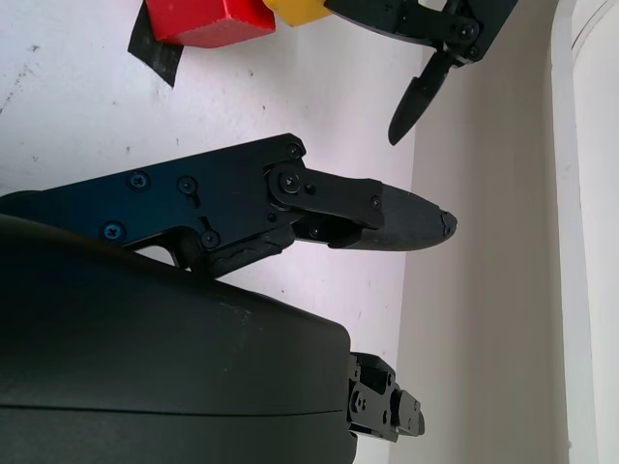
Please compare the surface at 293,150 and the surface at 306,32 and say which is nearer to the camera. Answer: The surface at 293,150, it seems.
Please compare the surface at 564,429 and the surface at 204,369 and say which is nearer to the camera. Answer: The surface at 204,369, it seems.
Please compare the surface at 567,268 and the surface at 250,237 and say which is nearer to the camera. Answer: The surface at 250,237, it seems.
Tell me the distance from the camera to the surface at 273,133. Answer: Estimated at 11.2 inches.
